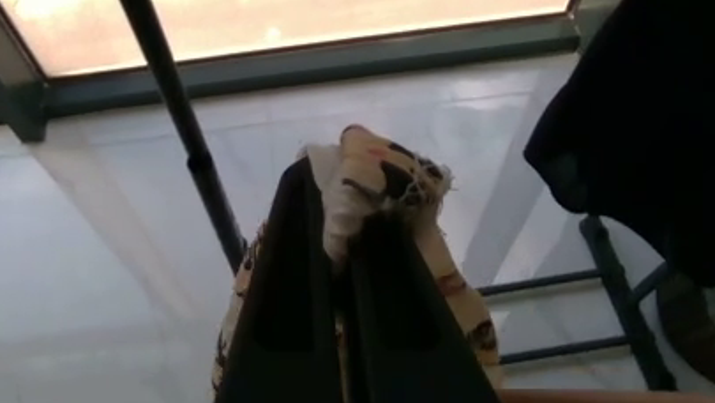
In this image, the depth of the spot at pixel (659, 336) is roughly 122 cm.
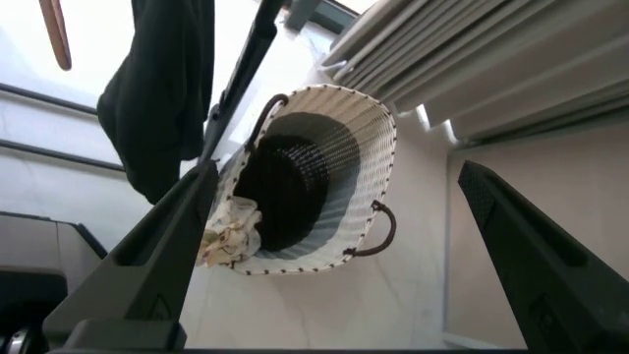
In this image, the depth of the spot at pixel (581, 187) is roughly 103 cm.
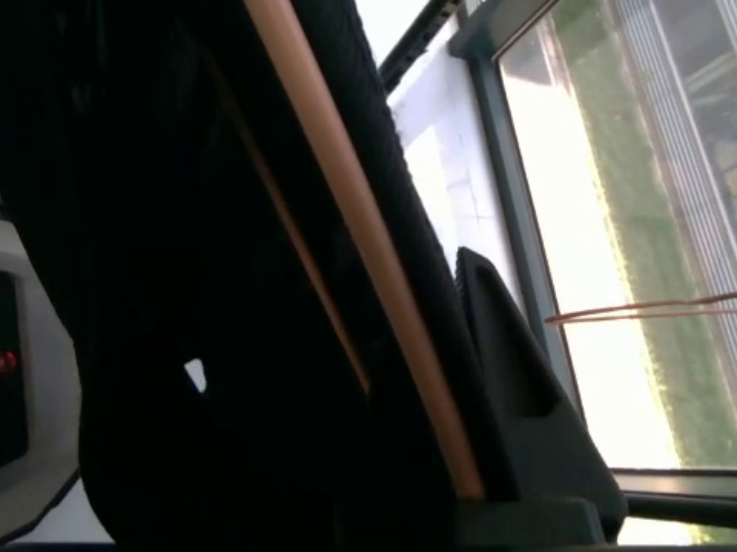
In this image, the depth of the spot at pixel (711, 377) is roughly 110 cm.
